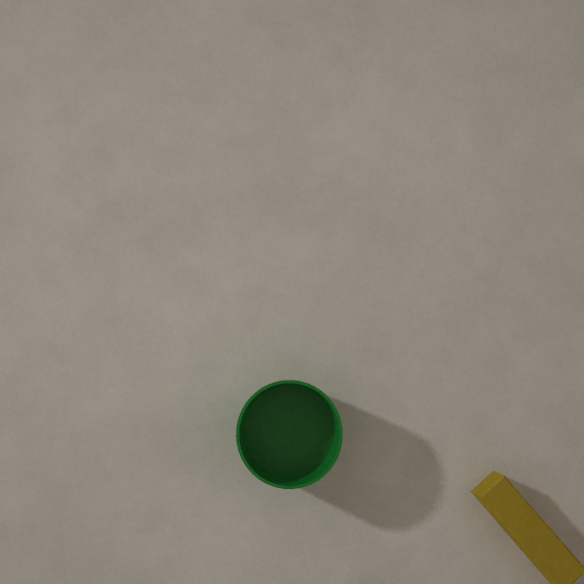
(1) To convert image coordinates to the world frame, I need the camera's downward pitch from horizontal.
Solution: 81°
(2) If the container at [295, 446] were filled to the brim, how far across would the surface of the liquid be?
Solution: 46 millimetres
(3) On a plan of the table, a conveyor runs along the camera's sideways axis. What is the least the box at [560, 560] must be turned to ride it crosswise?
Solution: 42°
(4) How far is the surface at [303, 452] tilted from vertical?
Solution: 90°
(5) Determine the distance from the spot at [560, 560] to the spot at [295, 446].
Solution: 136 millimetres
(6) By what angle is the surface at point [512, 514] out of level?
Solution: 0°
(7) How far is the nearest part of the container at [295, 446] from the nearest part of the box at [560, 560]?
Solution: 72 millimetres
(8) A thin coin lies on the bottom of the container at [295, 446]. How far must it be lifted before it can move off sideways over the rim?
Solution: 26 millimetres
